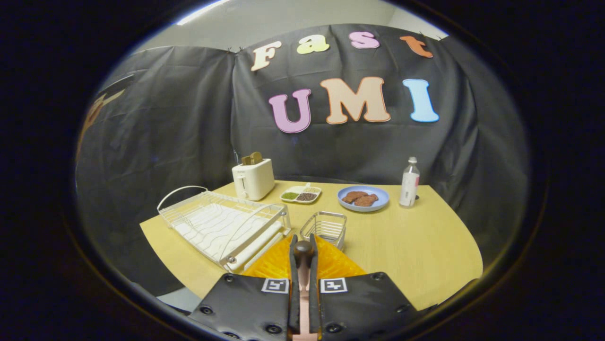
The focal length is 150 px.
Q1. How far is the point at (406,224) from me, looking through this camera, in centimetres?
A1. 38.3 centimetres.

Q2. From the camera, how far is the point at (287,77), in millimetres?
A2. It's about 824 millimetres away.

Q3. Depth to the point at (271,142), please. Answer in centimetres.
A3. Looks like 102.2 centimetres.

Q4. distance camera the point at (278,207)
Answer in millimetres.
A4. It's 422 millimetres away.

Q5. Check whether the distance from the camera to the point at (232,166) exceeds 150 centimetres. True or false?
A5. False

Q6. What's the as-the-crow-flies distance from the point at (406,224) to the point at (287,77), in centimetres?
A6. 111.4 centimetres

